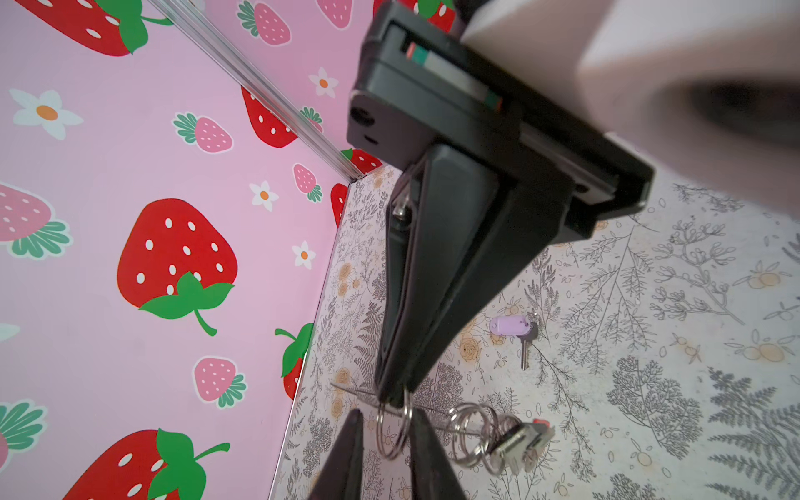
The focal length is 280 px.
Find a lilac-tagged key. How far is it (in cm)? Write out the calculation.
Position in the image: (506, 325)
Edge pixels: (489, 325), (530, 325)
Size in pixels = 530 − 489 = 41 px
Physical size ≈ 4.8 cm
Distance from the camera = focal length × physical size / size in pixels = 280 × 4.8 / 41 = 32.8 cm
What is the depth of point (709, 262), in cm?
25.9
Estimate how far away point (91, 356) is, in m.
0.378
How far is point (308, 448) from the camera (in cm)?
47.5
